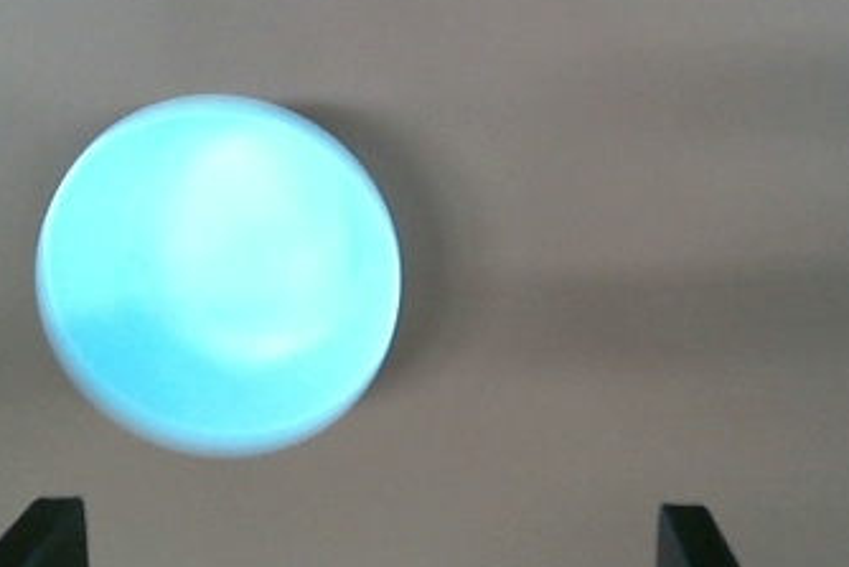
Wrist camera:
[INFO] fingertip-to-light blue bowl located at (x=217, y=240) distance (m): 0.211
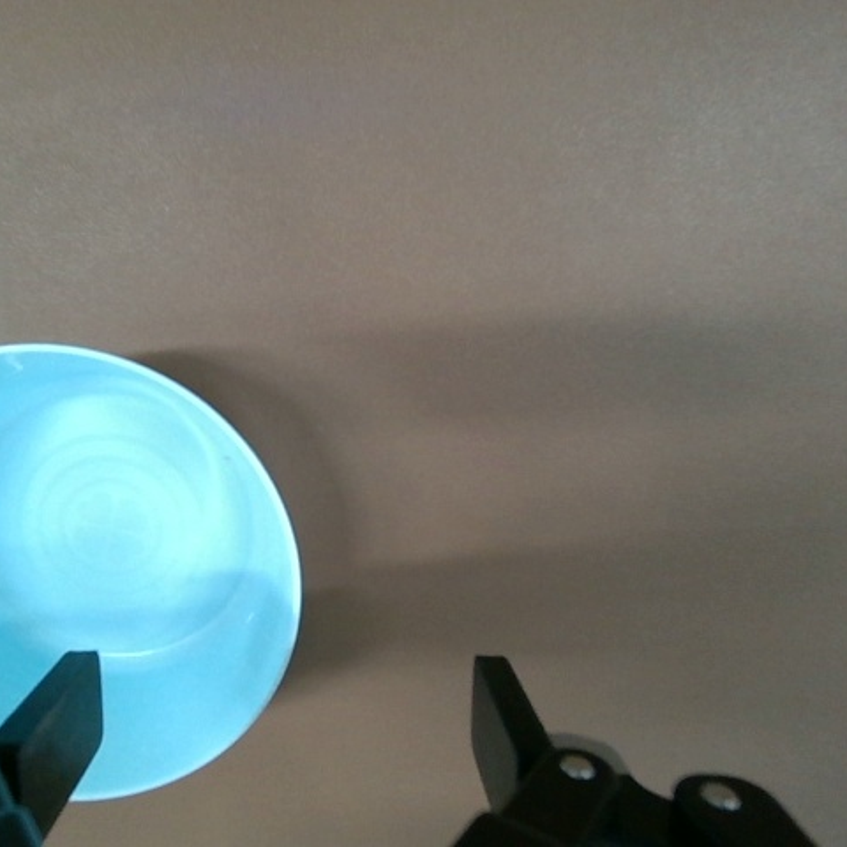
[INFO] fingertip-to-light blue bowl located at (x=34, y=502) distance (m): 0.095
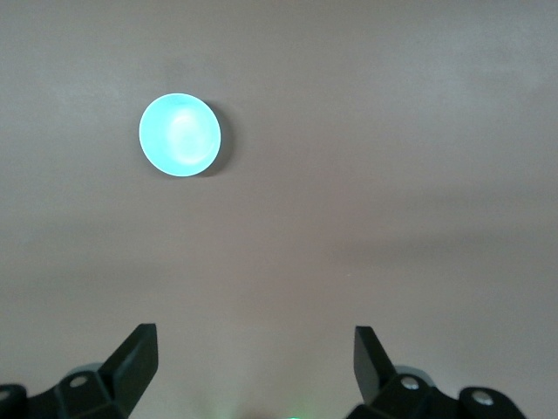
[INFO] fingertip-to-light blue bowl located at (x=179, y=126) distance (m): 0.438
